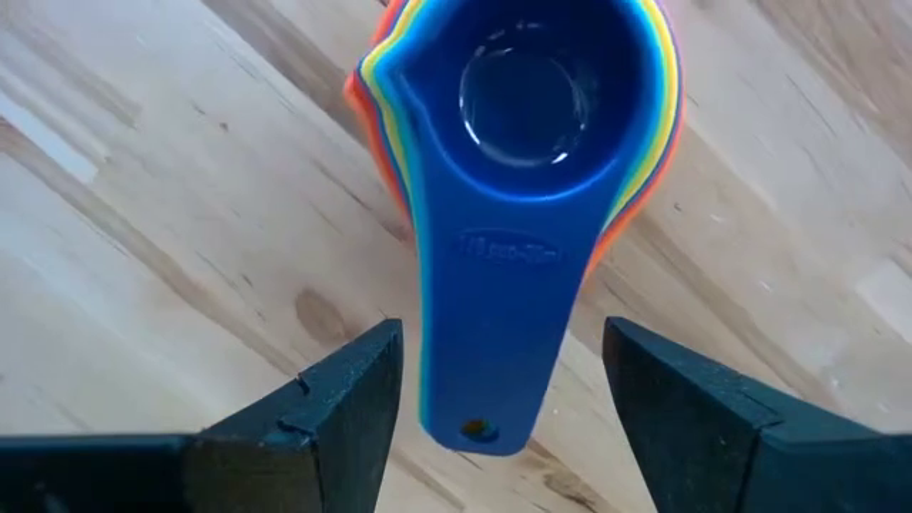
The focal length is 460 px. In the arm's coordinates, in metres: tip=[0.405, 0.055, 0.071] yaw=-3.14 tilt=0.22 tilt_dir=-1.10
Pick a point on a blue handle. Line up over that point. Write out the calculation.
Blue handle: pixel (490, 314)
Going straight down, the gripper lands at: (509, 325)
Error right in the picture ≈ -0.005 m
Error up in the picture ≈ 0.003 m
Picture right, in the arm's axes = (cos(yaw), sin(yaw)) = (cos(-3.14), sin(-3.14)) = (-1.000, -0.002)
Picture up, in the arm's axes = (-sin(yaw), cos(yaw)) = (0.002, -1.000)
Move = error right · picture right + error up · picture up = -0.005 · (-1.000, -0.002) + 0.003 · (0.002, -1.000) = (0.005, -0.003) m
Target = tip + move = (0.405, 0.055) + (0.005, -0.003) = (0.410, 0.052) m
Length of the move = √(0.005² + (-0.003)²) = 0.006 m
Already lined up (within 0.02 m)? 0.006 < 0.02, so yes
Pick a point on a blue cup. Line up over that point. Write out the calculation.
Blue cup: pixel (527, 93)
Going straight down, the gripper lands at: (509, 325)
Error right in the picture ≈ 0.003 m
Error up in the picture ≈ 0.059 m
Picture right, in the arm's axes = (cos(yaw), sin(yaw)) = (cos(-3.14), sin(-3.14)) = (-1.000, -0.002)
Picture up, in the arm's axes = (-sin(yaw), cos(yaw)) = (0.002, -1.000)
Move = error right · picture right + error up · picture up = 0.003 · (-1.000, -0.002) + 0.059 · (0.002, -1.000) = (-0.003, -0.059) m
Target = tip + move = (0.405, 0.055) + (-0.003, -0.059) = (0.402, -0.004) m
Length of the move = √((-0.003)² + (-0.059)²) = 0.059 m
Already lined up (within 0.02 m)? 0.059 ≥ 0.02, so no
